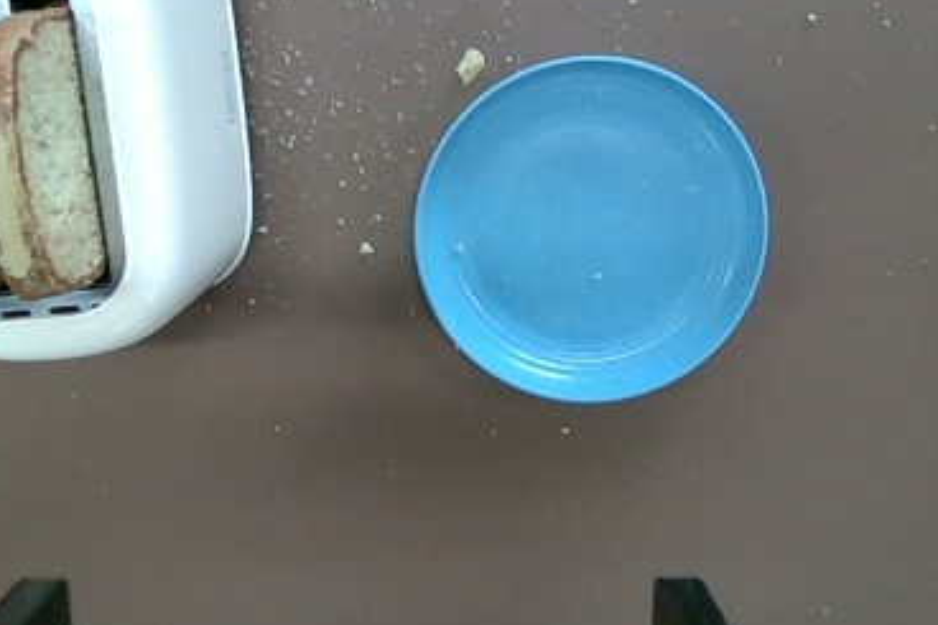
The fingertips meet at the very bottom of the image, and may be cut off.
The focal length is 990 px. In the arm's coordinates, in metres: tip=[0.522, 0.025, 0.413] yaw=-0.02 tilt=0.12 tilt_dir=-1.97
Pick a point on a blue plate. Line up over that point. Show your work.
Blue plate: at (587, 230)
Spot straight below the gripper: (440, 193)
Offset right in the picture ≈ 0.085 m
Offset up in the picture ≈ -0.025 m
Picture right, in the arm's axes = (cos(yaw), sin(yaw)) = (cos(-0.02), sin(-0.02)) = (1.000, -0.020)
Picture up, in the arm's axes = (-sin(yaw), cos(yaw)) = (0.020, 1.000)
Move = offset right × picture right + offset up × picture up = 0.085 × (1.000, -0.020) + (-0.025) × (0.020, 1.000) = (0.085, -0.027) m
Target = tip + move = (0.522, 0.025) + (0.085, -0.027) = (0.607, -0.002) m
Distance to move = √(0.085² + (-0.027)²) = 0.089 m
Lined up before the move (within 0.02 m)? 0.089 ≥ 0.02, so no
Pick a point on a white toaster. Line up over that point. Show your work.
White toaster: at (177, 36)
Spot straight below the gripper: (440, 193)
Offset right in the picture ≈ -0.113 m
Offset up in the picture ≈ 0.091 m
Picture right, in the arm's axes = (cos(yaw), sin(yaw)) = (cos(-0.02), sin(-0.02)) = (1.000, -0.020)
Picture up, in the arm's axes = (-sin(yaw), cos(yaw)) = (0.020, 1.000)
Move = offset right × picture right + offset up × picture up = -0.113 × (1.000, -0.020) + 0.091 × (0.020, 1.000) = (-0.111, 0.093) m
Target = tip + move = (0.522, 0.025) + (-0.111, 0.093) = (0.411, 0.118) m
Distance to move = √((-0.111)² + 0.093²) = 0.145 m
Lined up before the move (within 0.02 m)? 0.145 ≥ 0.02, so no
